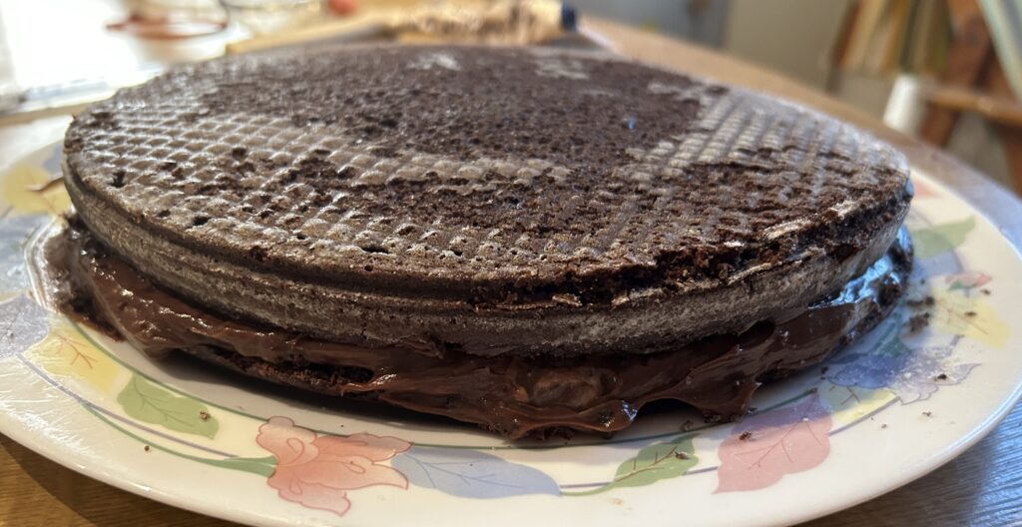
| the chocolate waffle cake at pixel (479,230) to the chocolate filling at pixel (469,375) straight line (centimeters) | 3.5 |
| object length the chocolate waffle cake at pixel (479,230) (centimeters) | 20.4 |
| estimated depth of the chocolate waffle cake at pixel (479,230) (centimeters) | 27.6 |
